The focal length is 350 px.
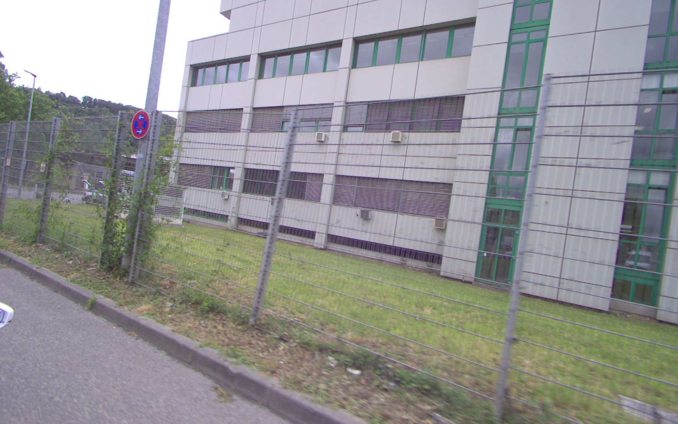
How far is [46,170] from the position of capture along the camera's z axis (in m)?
6.84

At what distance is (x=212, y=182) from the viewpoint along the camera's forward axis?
25.9m

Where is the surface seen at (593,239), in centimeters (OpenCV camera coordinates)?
(932, 63, 1284)

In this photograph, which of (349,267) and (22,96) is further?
(22,96)

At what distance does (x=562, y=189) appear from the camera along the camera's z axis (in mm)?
13435

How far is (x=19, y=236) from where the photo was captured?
756cm

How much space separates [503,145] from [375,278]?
6216 mm

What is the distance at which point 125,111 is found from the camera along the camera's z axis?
5515 mm

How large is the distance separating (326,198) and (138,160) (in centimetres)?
4601

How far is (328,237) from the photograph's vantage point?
20.0 meters

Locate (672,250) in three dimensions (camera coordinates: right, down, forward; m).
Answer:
(11.55, 0.97, 12.11)

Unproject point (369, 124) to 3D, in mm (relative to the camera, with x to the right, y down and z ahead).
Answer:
(278, -895, 3347)

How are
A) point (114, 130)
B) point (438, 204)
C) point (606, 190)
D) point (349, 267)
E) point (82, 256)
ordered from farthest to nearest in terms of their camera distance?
1. point (438, 204)
2. point (606, 190)
3. point (349, 267)
4. point (82, 256)
5. point (114, 130)

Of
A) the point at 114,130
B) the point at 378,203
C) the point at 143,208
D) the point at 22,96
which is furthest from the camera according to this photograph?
the point at 22,96

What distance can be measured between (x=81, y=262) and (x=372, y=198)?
14.3 meters

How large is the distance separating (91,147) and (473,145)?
6274 millimetres

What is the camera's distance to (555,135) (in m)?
2.39

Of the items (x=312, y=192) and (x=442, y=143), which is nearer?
(x=442, y=143)

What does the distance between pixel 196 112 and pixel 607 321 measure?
1164cm

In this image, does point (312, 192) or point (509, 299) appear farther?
point (312, 192)

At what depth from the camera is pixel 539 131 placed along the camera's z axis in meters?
2.42

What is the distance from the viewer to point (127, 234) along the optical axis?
9.43 m

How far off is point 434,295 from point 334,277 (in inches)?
80.4
